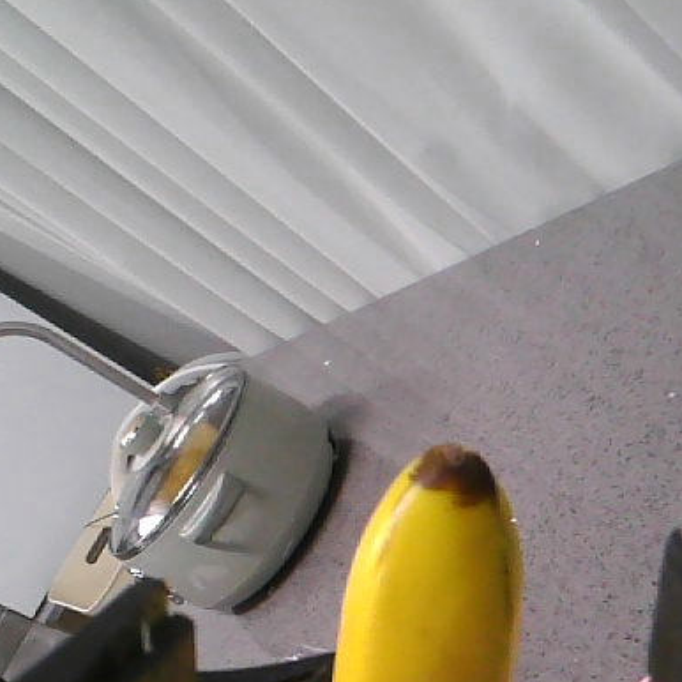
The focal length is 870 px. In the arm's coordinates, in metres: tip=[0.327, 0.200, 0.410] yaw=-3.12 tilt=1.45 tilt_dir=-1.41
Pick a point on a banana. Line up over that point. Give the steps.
Banana: at (433, 589)
Going straight down, the gripper lands: right of the picture
Error right in the picture ≈ -0.021 m
Error up in the picture ≈ 0.040 m
Picture right, in the arm's axes = (cos(yaw), sin(yaw)) = (cos(-3.12), sin(-3.12)) = (-1.000, -0.022)
Picture up, in the arm's axes = (-sin(yaw), cos(yaw)) = (0.022, -1.000)
Move = error right · picture right + error up · picture up = -0.021 · (-1.000, -0.022) + 0.040 · (0.022, -1.000) = (0.022, -0.040) m
Goal = tip + move = (0.327, 0.200) + (0.022, -0.040) = (0.349, 0.160) m
Distance to move = √(0.022² + (-0.040)²) = 0.046 m
Lined up already (within 0.02 m)? 0.046 ≥ 0.02, so no
